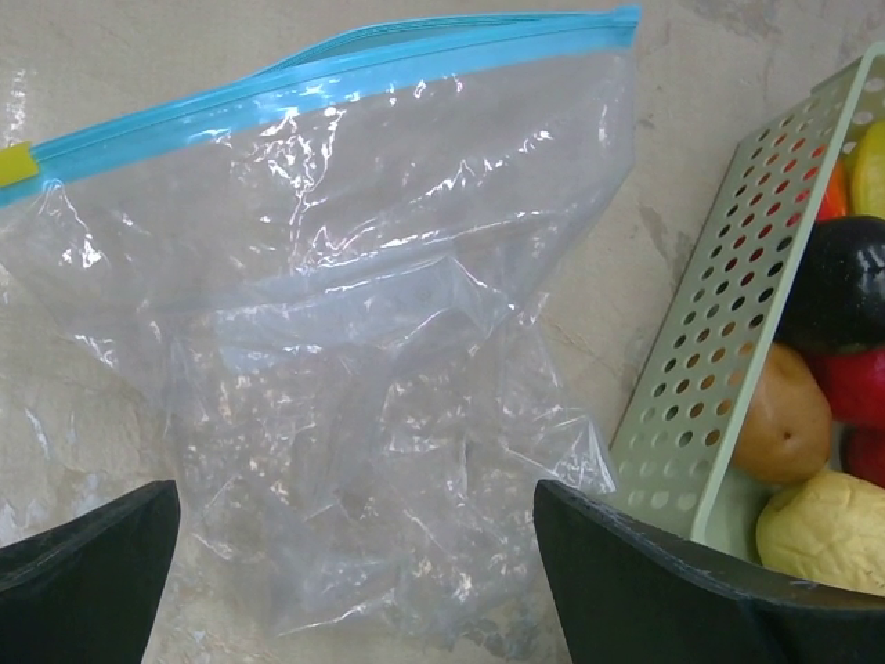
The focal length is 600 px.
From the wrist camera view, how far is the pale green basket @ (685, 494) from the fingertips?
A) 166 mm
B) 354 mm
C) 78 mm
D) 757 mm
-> A)
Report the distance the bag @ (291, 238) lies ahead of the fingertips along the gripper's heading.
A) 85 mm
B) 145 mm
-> A)
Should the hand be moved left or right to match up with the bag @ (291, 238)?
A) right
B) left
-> B)
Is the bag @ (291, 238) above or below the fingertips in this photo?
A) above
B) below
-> A)
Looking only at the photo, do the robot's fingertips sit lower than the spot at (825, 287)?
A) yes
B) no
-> A)
